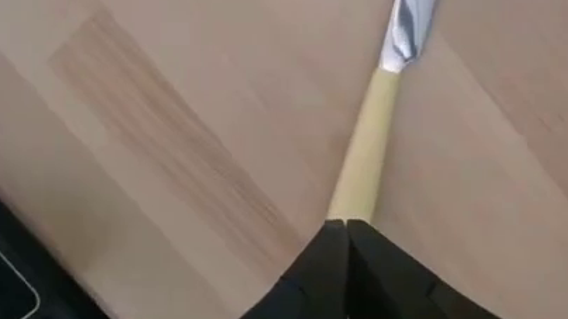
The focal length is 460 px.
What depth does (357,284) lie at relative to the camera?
0.084m

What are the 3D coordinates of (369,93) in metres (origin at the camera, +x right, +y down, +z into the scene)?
(0.034, -0.026, 0.178)

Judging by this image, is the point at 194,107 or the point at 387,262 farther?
the point at 194,107

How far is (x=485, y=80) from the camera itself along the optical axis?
0.172m

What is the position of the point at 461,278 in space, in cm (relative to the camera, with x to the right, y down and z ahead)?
(7.4, 5.0, 18.6)

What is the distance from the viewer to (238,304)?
0.201 meters

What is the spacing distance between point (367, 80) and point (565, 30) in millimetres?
76

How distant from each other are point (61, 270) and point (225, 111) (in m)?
0.105

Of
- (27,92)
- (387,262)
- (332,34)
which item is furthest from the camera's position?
(27,92)

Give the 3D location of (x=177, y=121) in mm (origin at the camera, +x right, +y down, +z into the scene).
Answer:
(-44, -16, 191)

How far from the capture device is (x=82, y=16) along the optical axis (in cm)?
18.8

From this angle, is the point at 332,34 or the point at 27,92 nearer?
the point at 332,34

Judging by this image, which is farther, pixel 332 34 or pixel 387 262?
pixel 332 34

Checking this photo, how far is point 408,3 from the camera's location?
0.170 meters

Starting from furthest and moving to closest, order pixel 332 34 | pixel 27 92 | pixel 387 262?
1. pixel 27 92
2. pixel 332 34
3. pixel 387 262

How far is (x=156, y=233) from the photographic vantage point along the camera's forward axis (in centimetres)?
20.1

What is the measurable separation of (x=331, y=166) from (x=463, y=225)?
5.9 cm

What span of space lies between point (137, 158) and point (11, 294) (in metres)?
0.074

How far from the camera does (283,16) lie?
0.583 ft

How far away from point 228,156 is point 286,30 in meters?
0.056

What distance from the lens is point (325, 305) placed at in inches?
2.46

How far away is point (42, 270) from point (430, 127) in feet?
0.578

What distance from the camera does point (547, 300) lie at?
18.3cm
